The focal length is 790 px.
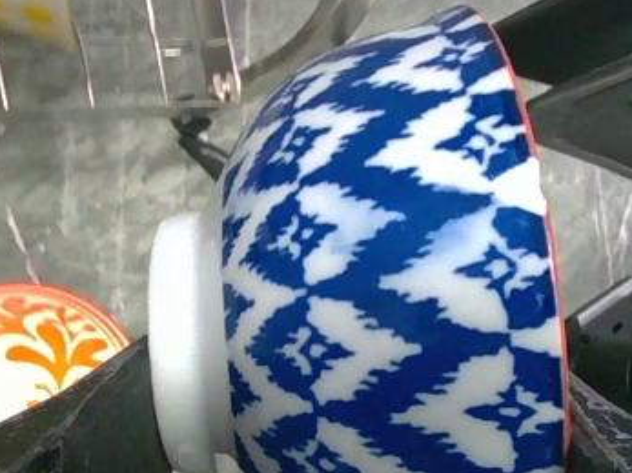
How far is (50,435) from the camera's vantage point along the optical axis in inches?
3.75

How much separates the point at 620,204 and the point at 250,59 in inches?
15.23

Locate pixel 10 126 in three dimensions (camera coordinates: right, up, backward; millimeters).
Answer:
(-150, 54, -403)

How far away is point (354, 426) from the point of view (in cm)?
10.0

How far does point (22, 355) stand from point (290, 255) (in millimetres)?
289

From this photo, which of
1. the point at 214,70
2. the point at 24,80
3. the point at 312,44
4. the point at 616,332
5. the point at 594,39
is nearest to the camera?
the point at 594,39

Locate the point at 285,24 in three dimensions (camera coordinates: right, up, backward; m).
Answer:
(-0.018, 0.134, -0.504)

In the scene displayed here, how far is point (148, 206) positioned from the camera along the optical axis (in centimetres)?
44.0

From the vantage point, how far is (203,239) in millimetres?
126

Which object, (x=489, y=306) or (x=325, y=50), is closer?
(x=489, y=306)

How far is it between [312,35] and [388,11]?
23.4 centimetres

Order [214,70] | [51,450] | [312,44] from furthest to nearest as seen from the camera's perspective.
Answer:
[214,70] → [312,44] → [51,450]

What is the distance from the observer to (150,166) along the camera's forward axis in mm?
442

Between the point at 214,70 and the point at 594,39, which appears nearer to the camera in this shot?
the point at 594,39

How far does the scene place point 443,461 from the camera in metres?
0.098

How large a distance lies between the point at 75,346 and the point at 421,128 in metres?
0.290

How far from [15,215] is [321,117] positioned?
321 millimetres

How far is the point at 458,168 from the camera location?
10.1 centimetres

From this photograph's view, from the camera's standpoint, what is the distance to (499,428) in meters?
0.096

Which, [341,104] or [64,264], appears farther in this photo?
[64,264]

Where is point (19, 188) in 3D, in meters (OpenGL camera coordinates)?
(-0.146, 0.024, -0.402)

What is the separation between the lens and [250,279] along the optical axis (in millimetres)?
111
